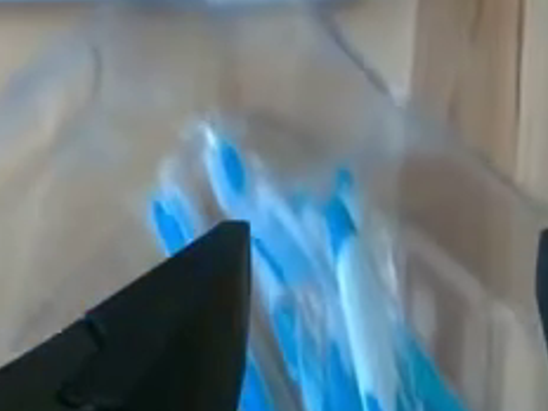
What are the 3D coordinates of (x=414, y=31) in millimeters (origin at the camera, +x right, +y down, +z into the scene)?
(57, -71, 303)

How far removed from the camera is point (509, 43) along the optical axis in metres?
0.300

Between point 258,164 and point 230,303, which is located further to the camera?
point 258,164

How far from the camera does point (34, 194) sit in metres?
0.300

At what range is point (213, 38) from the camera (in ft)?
1.009

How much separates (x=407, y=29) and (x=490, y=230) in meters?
0.087

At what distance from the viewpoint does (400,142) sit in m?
0.296

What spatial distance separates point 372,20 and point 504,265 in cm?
11.0

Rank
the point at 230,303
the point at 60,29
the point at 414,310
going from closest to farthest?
1. the point at 230,303
2. the point at 414,310
3. the point at 60,29

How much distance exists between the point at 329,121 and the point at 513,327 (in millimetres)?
104

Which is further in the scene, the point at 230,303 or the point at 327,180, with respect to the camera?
the point at 327,180

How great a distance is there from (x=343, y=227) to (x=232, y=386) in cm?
16.5

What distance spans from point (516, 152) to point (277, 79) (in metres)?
0.098

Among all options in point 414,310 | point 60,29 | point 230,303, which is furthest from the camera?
point 60,29

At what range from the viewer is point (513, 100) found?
296 mm

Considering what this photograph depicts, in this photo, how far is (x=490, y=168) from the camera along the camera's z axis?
0.958 feet

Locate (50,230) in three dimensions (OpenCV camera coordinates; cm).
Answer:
(-8.3, 0.9, 29.8)

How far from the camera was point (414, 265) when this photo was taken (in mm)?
287

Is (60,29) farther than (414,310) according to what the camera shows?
Yes

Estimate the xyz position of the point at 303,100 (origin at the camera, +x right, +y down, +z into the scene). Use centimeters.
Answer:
(1.2, -4.2, 30.1)

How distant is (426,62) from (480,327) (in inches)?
4.13

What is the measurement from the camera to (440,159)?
294 millimetres

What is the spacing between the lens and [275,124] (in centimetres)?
30.0
